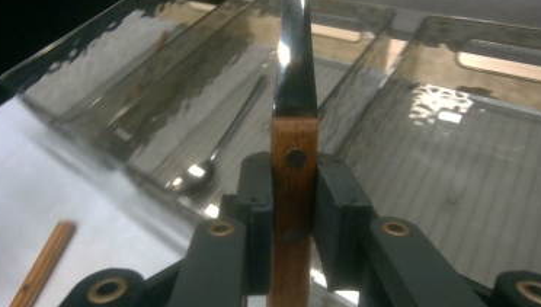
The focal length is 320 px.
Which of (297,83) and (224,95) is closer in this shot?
(297,83)

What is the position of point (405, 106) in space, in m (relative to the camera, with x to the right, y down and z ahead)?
(0.135, -0.047, 0.322)

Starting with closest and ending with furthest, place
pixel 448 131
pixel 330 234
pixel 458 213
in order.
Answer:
pixel 330 234 → pixel 458 213 → pixel 448 131

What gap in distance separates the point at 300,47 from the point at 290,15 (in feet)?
0.036

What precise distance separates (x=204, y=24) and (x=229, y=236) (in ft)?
1.113

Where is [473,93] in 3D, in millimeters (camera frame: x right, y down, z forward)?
(201, -59, 316)

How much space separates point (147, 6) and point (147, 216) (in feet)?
1.058

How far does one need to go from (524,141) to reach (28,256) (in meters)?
0.453

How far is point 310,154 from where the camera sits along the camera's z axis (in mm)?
91

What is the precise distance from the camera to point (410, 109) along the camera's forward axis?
0.319 metres

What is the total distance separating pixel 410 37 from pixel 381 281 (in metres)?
0.259

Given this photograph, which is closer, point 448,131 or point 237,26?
point 448,131

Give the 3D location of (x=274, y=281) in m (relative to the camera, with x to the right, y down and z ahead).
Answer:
(0.001, 0.038, 0.093)

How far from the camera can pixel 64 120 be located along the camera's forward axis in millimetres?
274

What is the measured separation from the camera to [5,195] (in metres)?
0.330

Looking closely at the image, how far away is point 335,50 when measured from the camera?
14.80 inches

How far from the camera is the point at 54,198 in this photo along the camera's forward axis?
0.318 meters

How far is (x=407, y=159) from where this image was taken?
0.932ft

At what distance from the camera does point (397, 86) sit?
12.00 inches

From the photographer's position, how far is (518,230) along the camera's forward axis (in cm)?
23.2

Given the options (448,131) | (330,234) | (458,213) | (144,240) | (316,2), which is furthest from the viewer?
(316,2)

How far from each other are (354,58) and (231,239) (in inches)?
13.67

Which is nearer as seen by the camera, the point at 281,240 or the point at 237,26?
the point at 281,240
